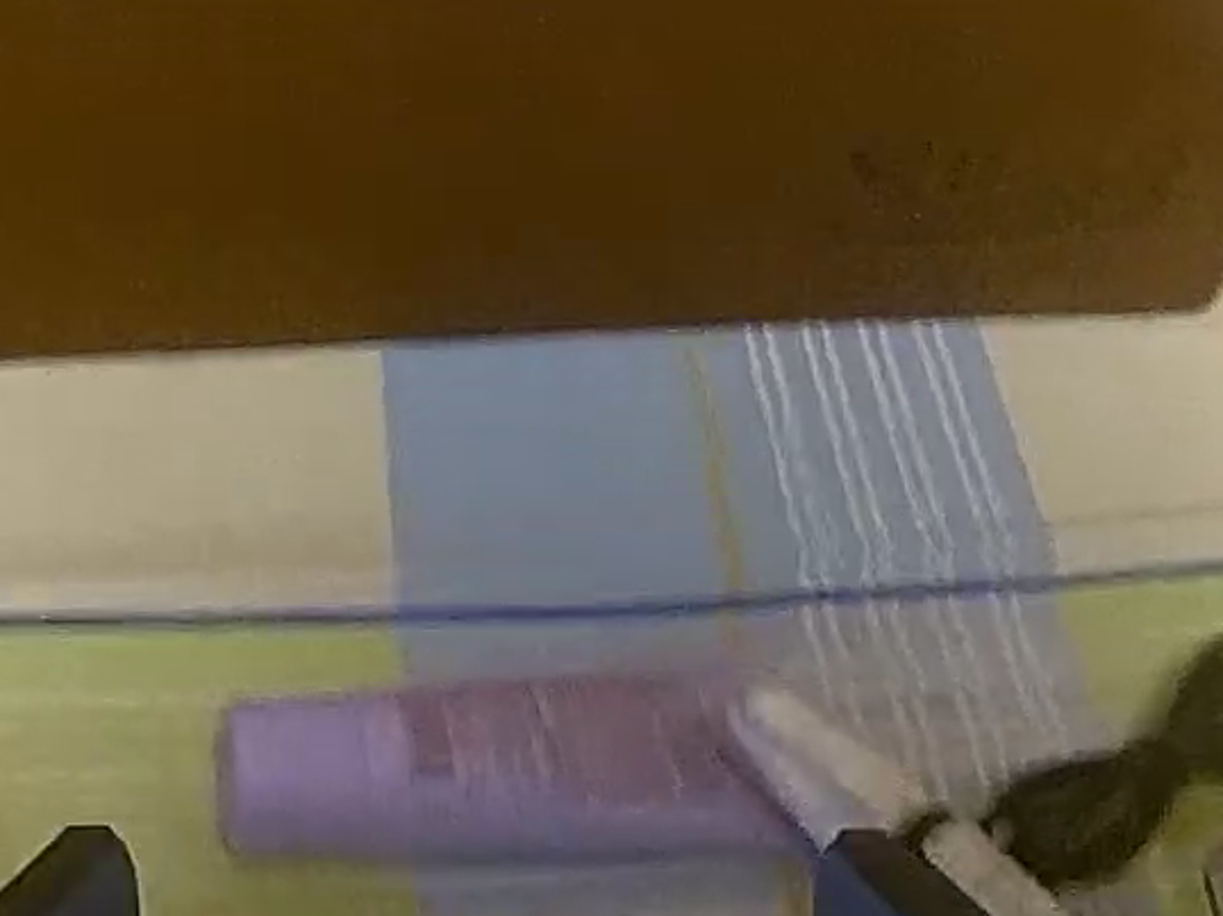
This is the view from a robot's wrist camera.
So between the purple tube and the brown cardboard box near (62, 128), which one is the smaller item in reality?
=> The purple tube
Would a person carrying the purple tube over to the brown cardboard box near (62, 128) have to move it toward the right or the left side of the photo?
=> Left
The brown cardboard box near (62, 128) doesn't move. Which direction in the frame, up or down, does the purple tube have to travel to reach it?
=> Up
